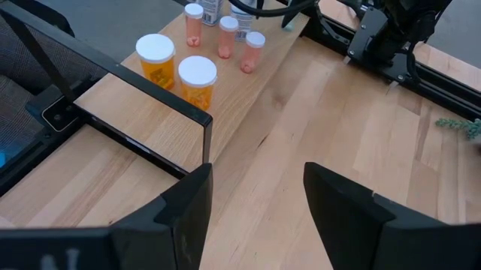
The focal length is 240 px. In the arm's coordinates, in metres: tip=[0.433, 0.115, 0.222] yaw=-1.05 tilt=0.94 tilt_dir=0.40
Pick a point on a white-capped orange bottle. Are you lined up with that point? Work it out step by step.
White-capped orange bottle: at (229, 23)
Spot straight below the gripper: (218, 246)
Error right in the image ≈ -0.009 m (as if seen from straight overhead; perspective puts the point's pixel right of the landing spot)
Error up in the image ≈ 0.275 m
Image right, in the arm's axes = (cos(yaw), sin(yaw)) = (cos(-1.05), sin(-1.05)) = (0.498, -0.867)
Image up, in the arm's axes = (-sin(yaw), cos(yaw)) = (0.867, 0.498)
Move = error right × image right + error up × image up = -0.009 × (0.498, -0.867) + 0.275 × (0.867, 0.498) = (0.234, 0.145) m
Target = tip + move = (0.433, 0.115) + (0.234, 0.145) = (0.667, 0.260) m
Distance to move = √(0.234² + 0.145²) = 0.275 m
Lined up (within 0.02 m)? 0.275 ≥ 0.02, so no
